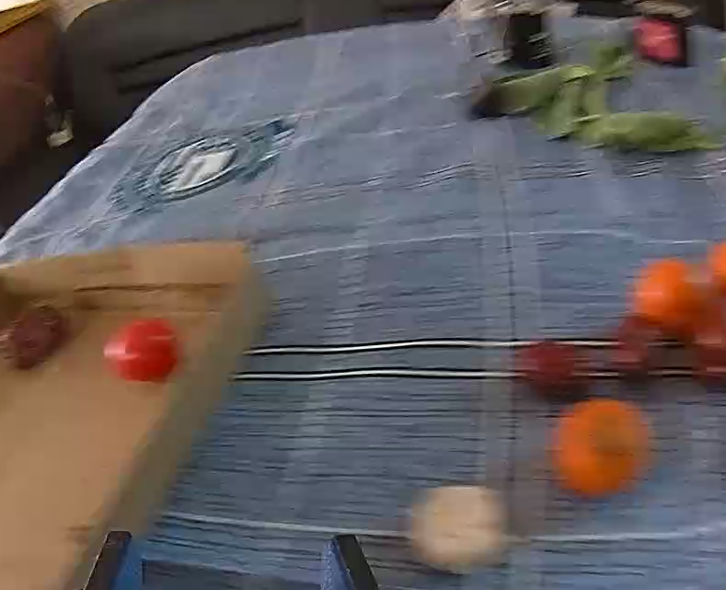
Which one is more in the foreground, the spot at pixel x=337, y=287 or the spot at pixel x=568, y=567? the spot at pixel x=568, y=567
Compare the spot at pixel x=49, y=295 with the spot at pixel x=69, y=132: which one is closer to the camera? the spot at pixel x=49, y=295
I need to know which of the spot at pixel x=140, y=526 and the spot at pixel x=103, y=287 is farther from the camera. the spot at pixel x=103, y=287
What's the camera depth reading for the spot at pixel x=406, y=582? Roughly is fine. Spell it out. one hundred sixty-two millimetres
